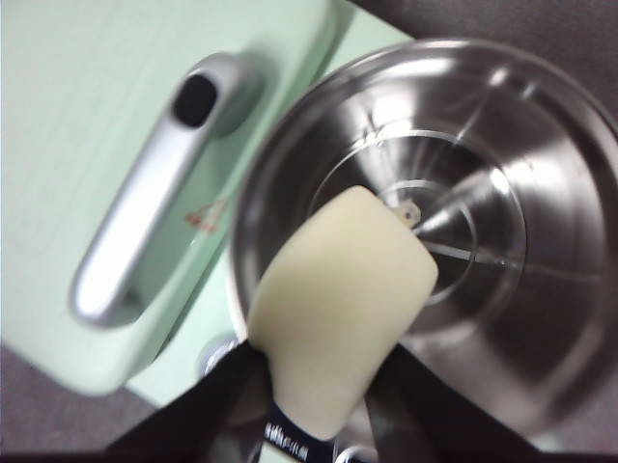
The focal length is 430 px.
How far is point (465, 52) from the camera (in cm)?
16.1
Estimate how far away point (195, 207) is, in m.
0.220
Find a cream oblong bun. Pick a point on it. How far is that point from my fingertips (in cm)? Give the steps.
Where the fingertips would meet: pixel (320, 334), depth ≈ 12.3 cm
Cream oblong bun: pixel (349, 284), depth ≈ 10.1 cm
Forward = object depth − fingertip depth = 10.1 − 12.3 = -2.2 cm
Right of the fingertips ≈ 0.7 cm
Down from the fingertips ≈ -1.7 cm
Straight-line distance = √(forward² + right² + down²) = √((-2.2)² + 0.7² + (-1.7)²) = 2.9 cm
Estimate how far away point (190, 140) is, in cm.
18.3
